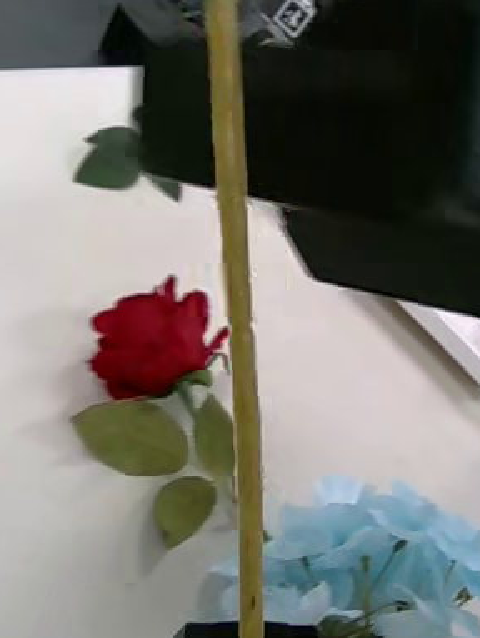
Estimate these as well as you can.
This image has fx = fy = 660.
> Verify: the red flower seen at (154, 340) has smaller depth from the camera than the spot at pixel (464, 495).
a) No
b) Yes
b) Yes
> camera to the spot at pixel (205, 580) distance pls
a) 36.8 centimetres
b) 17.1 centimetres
a) 36.8 centimetres
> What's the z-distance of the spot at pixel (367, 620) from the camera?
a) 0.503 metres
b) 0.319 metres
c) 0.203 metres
b) 0.319 metres
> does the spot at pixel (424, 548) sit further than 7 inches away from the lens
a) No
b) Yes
b) Yes
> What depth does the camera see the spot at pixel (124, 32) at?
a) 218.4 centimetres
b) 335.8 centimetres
a) 218.4 centimetres
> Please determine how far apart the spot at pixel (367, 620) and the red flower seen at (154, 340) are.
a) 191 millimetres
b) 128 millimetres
a) 191 millimetres
